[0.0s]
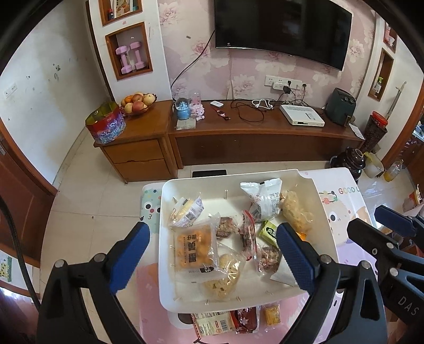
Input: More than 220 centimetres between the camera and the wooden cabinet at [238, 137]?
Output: Nope
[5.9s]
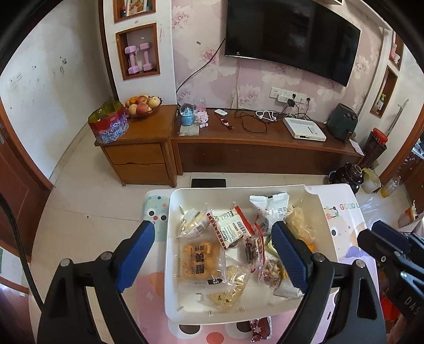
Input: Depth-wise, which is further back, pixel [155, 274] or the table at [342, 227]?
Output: The farther one is the table at [342, 227].
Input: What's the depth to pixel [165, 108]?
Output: The camera is 103.0 centimetres from pixel [165, 108].
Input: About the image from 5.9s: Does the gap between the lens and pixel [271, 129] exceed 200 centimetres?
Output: Nope
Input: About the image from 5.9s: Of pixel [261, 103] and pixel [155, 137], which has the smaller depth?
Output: Pixel [155, 137] sits closer.
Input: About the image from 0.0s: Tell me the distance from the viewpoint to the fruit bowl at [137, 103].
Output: Around 85.9 centimetres.
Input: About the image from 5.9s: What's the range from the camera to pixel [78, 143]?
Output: Roughly 156.4 centimetres from the viewpoint.
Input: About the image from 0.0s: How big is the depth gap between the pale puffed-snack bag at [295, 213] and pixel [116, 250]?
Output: The pale puffed-snack bag at [295, 213] sits 22.6 centimetres further back.
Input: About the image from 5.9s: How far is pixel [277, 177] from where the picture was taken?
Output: Maybe 129.5 centimetres.
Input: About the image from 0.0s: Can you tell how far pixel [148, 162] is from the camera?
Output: It's roughly 103.1 centimetres from the lens.
